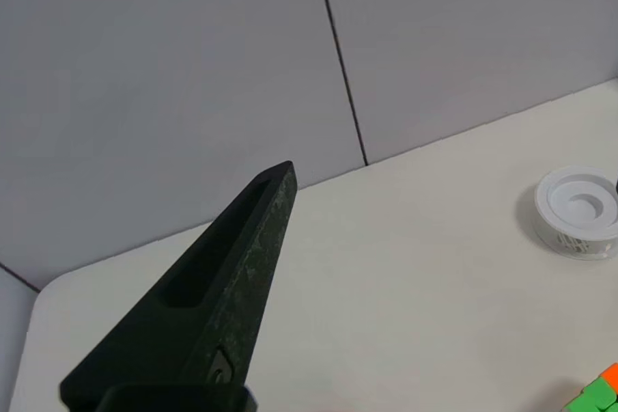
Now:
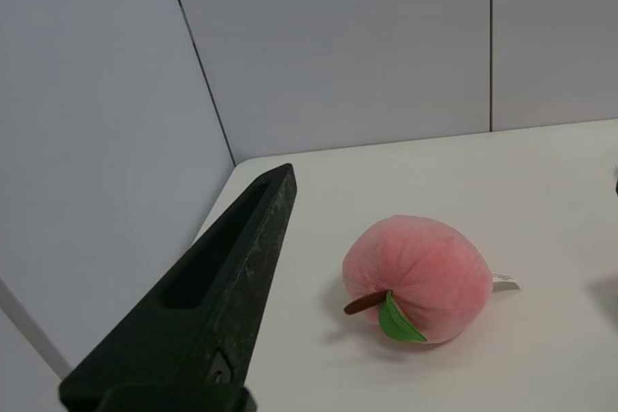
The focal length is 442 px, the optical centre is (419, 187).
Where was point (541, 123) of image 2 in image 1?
[424, 140]
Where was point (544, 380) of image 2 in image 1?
out of view
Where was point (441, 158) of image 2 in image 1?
[317, 222]
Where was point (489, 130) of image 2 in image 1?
[364, 163]
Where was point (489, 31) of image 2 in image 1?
[340, 59]
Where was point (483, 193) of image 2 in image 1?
[377, 278]
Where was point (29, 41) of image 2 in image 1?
out of view
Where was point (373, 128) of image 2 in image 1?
[221, 196]
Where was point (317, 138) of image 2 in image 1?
[148, 225]
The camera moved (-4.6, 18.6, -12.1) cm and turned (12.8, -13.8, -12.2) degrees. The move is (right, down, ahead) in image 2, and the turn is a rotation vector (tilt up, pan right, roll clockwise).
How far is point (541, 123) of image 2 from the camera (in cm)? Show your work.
Same point in image 1: (424, 140)
Lens distortion: small
Corrected for the turn = (424, 140) rotated by (-12.8, 13.8, 12.2) degrees = (532, 253)
Shift in y = 253 - 123 = 130 px
Pixels from centre = 253 - 187 = 66 px
Depth = (focal length · move down - pixels from centre · move ahead) / shift = (442 · 18.6 - 66 · (-12.1)) / 130 = (8221.2 - (-798.6)) / 130 = 9019.8 / 130 = 69.4 cm
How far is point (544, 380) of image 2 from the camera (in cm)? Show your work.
Same point in image 1: out of view, so can't triangulate
Depth ≈ 32.3 cm
